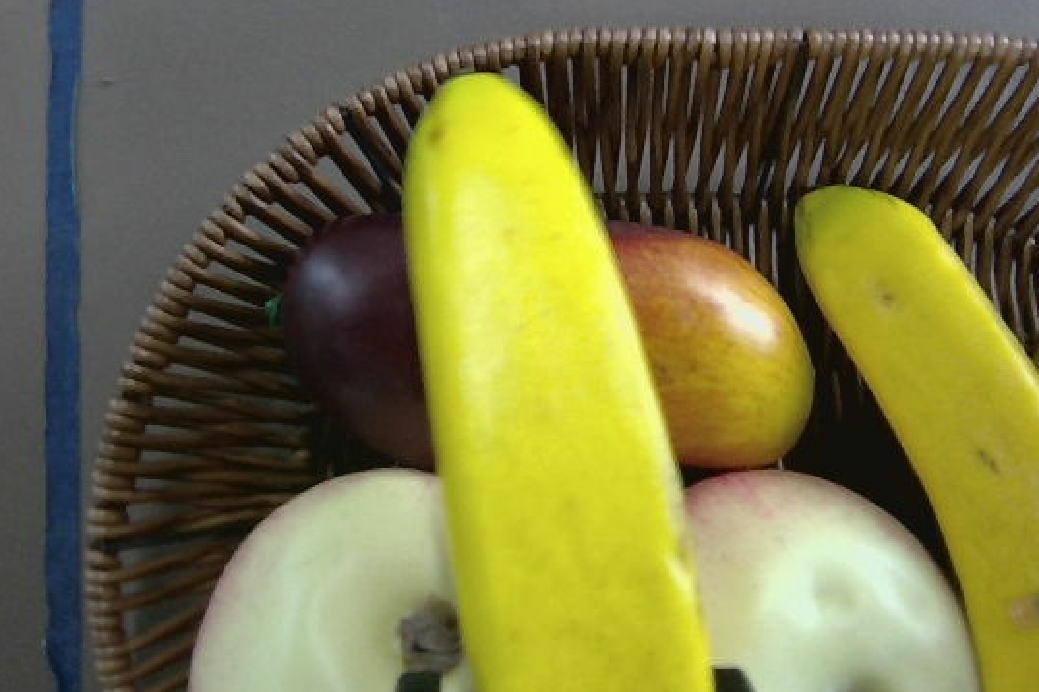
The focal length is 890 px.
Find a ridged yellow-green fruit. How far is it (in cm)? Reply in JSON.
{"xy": [577, 605], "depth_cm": 12.5}
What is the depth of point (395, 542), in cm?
16.9
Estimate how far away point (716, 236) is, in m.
0.233
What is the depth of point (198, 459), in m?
0.215
